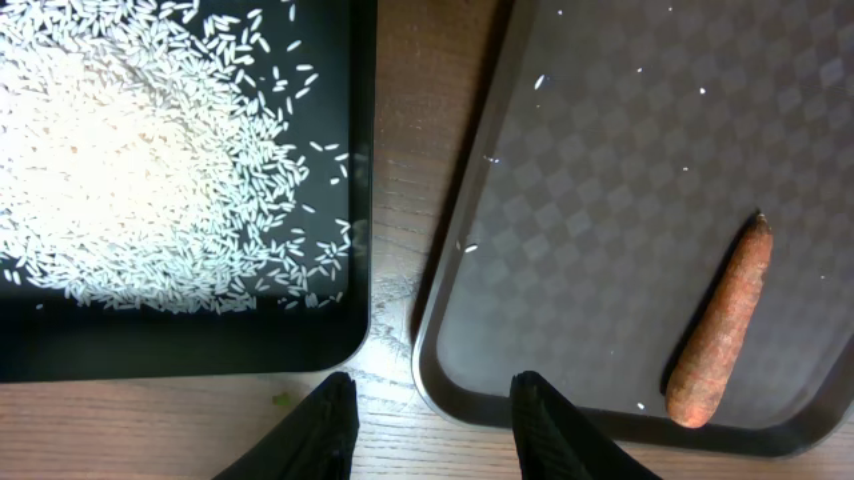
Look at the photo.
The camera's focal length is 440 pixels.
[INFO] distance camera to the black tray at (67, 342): 19.2 cm
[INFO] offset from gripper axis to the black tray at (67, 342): 16.2 cm left; 5.3 cm down
